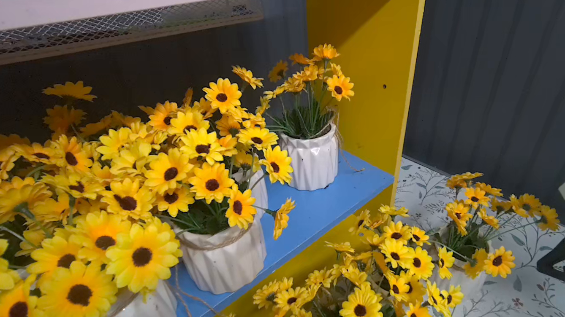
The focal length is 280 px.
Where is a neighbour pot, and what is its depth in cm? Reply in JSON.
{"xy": [224, 258], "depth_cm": 27.8}
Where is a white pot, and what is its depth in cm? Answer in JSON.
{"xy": [313, 154], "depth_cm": 40.4}
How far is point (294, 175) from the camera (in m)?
0.43
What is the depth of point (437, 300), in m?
0.30
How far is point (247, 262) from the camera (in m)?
0.30
